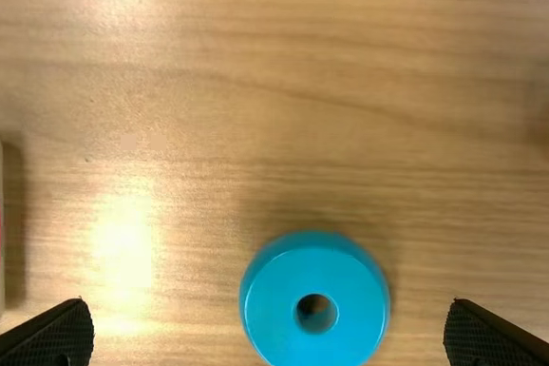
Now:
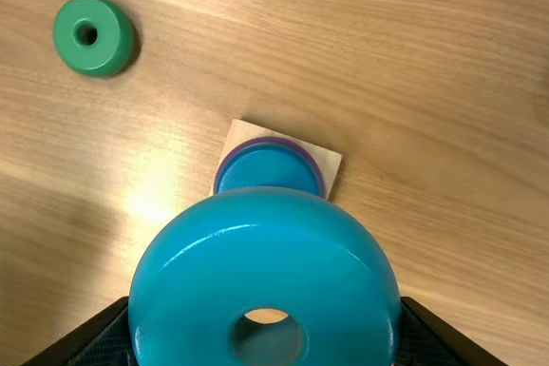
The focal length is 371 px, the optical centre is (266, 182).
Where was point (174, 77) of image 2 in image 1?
out of view
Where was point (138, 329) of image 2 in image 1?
on the gripper
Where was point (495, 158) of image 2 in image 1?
[257, 71]
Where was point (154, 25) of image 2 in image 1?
out of view
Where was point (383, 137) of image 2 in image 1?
[66, 91]
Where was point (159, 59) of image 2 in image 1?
out of view
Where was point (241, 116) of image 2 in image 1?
out of view
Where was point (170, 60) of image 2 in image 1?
out of view
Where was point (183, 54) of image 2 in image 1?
out of view
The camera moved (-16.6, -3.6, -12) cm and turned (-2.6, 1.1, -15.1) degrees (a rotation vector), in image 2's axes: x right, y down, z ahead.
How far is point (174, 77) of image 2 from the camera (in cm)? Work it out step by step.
Match in image 1: out of view, so can't triangulate
Estimated depth ≈ 28.4 cm
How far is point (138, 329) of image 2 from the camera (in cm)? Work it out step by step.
Match in image 1: it moves with the camera, so can't triangulate
Estimated depth ≈ 8.0 cm
